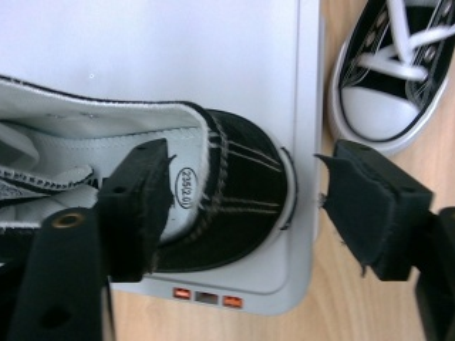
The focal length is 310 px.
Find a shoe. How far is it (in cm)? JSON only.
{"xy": [388, 83], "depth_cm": 24.7}
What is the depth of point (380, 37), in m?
0.248
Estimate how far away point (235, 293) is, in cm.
14.6
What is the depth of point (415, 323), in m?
0.272
